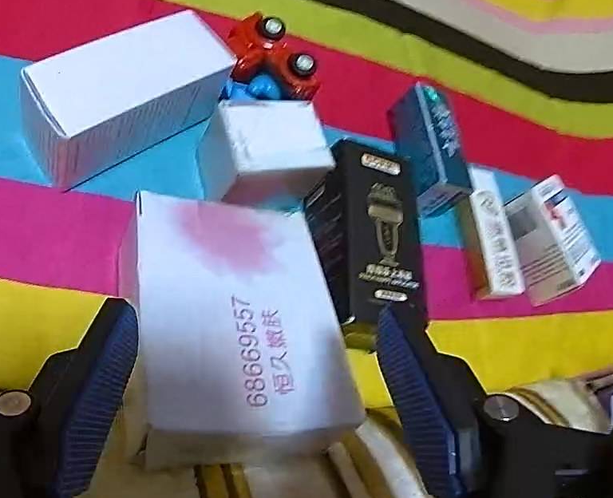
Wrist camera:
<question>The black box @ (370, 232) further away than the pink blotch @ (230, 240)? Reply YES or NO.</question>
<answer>YES</answer>
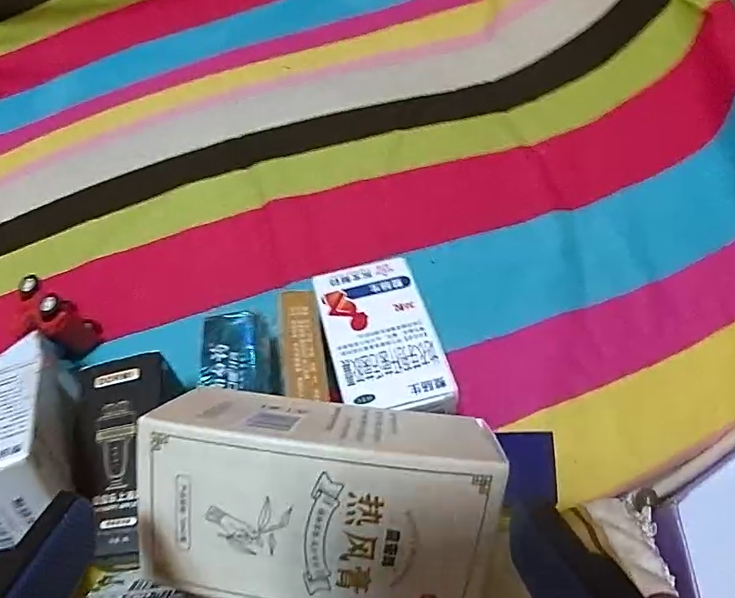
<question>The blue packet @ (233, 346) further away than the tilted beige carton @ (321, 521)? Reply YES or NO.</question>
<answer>YES</answer>
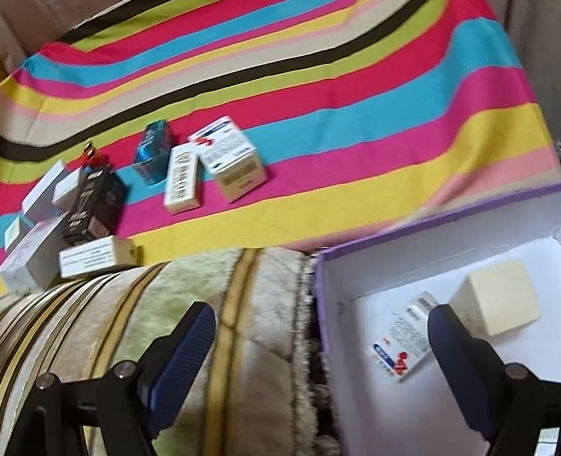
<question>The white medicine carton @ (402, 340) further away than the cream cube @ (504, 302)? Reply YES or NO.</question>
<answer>YES</answer>
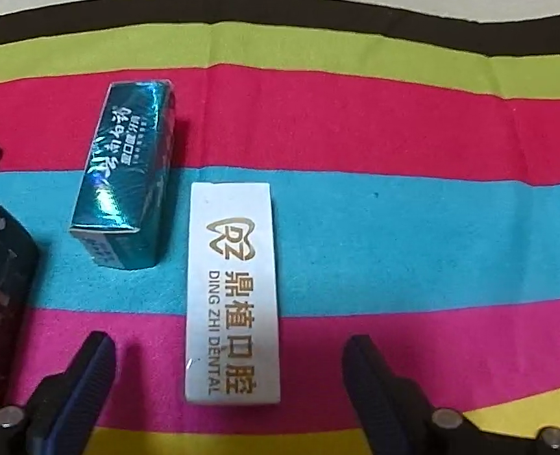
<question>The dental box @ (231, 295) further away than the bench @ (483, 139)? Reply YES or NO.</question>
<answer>NO</answer>
